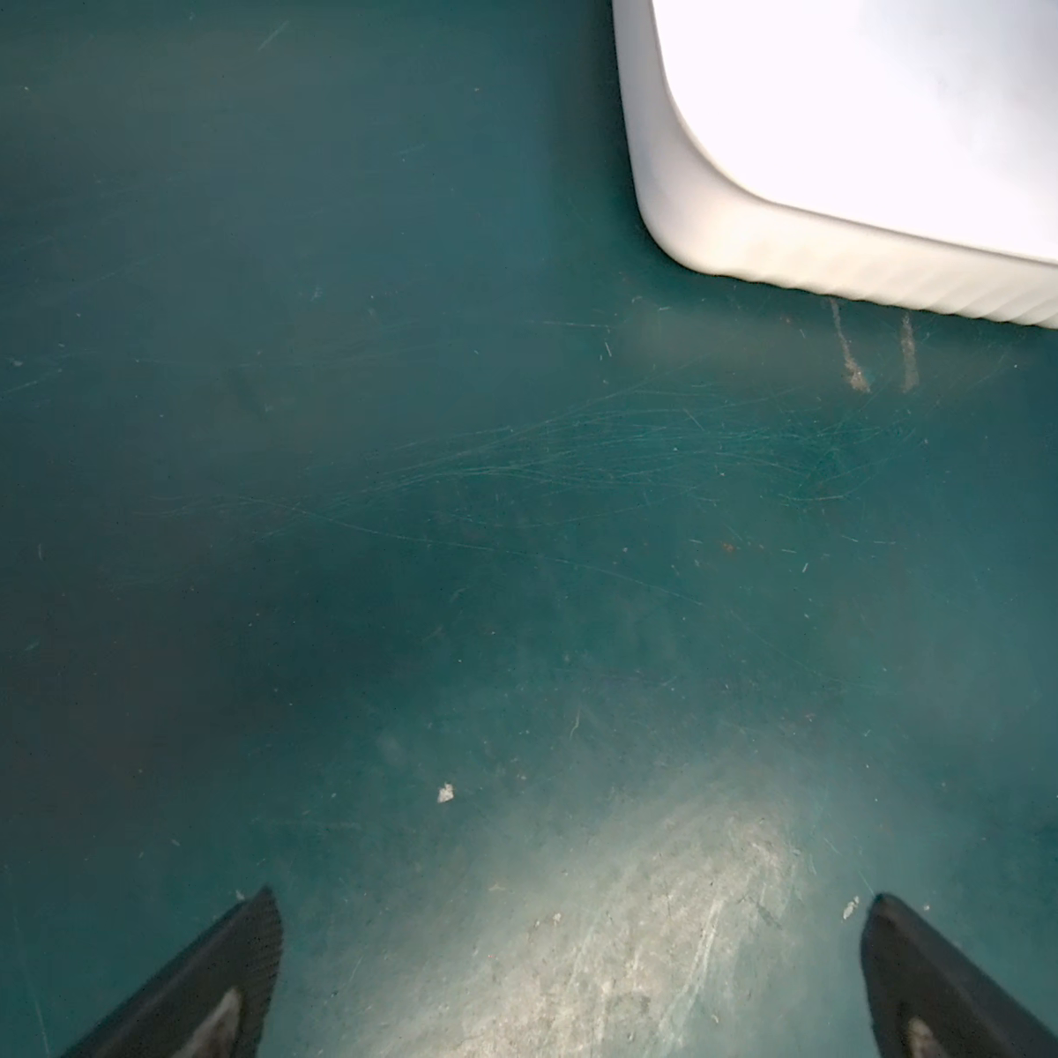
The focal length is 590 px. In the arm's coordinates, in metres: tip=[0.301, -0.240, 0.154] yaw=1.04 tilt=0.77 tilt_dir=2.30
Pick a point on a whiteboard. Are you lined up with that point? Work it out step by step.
Whiteboard: pixel (902, 111)
Where the gripper would land if lowered vertically: (463, 804)
Error right in the image ≈ 0.227 m
Error up in the image ≈ 0.340 m
Image right, in the arm's axes = (cos(yaw), sin(yaw)) = (cos(1.04), sin(1.04)) = (0.506, 0.862)
Image up, in the arm's axes = (-sin(yaw), cos(yaw)) = (-0.862, 0.506)
Move = error right × image right + error up × image up = 0.227 × (0.506, 0.862) + 0.340 × (-0.862, 0.506) = (-0.178, 0.368) m
Target = tip + move = (0.301, -0.240) + (-0.178, 0.368) = (0.123, 0.128) m
Distance to move = √((-0.178)² + 0.368²) = 0.409 m
Lined up (within 0.02 m)? 0.409 ≥ 0.02, so no
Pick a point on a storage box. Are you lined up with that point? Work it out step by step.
Storage box: pixel (876, 266)
Where the gripper would land if lowered vertically: (463, 804)
Error right in the image ≈ 0.198 m
Error up in the image ≈ 0.241 m
Image right, in the arm's axes = (cos(yaw), sin(yaw)) = (cos(1.04), sin(1.04)) = (0.506, 0.862)
Image up, in the arm's axes = (-sin(yaw), cos(yaw)) = (-0.862, 0.506)
Move = error right × image right + error up × image up = 0.198 × (0.506, 0.862) + 0.241 × (-0.862, 0.506) = (-0.108, 0.293) m
Target = tip + move = (0.301, -0.240) + (-0.108, 0.293) = (0.193, 0.053) m
Distance to move = √((-0.108)² + 0.293²) = 0.312 m
Lined up (within 0.02 m)? 0.312 ≥ 0.02, so no
